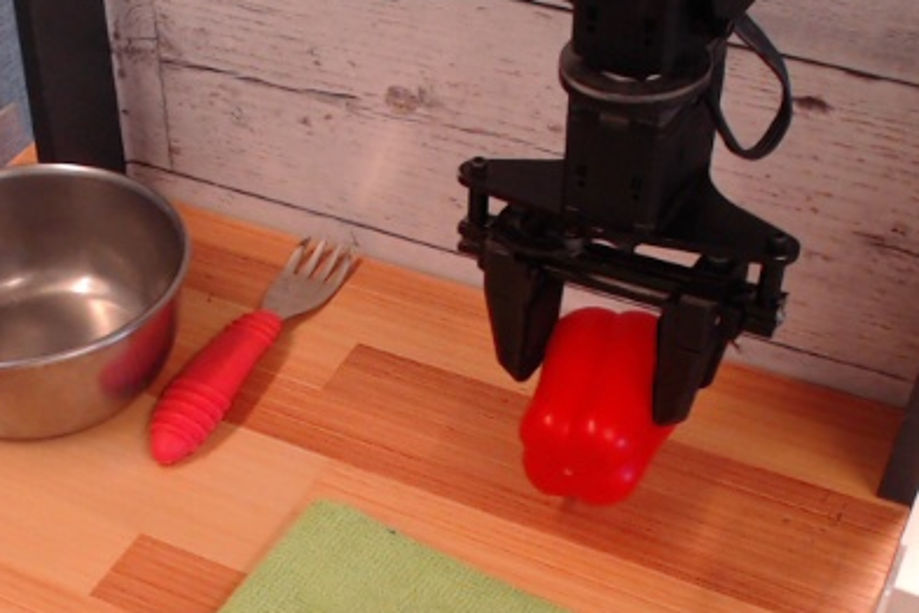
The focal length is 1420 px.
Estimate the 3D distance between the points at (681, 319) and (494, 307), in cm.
6.2
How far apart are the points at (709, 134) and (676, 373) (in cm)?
6.9
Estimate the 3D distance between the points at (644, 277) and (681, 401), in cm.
3.9
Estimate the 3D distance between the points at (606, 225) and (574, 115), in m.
0.03
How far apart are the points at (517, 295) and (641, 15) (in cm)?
9.9
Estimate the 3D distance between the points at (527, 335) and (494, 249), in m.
0.03
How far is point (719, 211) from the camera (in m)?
0.40
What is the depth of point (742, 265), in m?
0.41
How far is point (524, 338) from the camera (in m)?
0.45
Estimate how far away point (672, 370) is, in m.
0.42
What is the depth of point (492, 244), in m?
0.43
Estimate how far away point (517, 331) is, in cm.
44.3
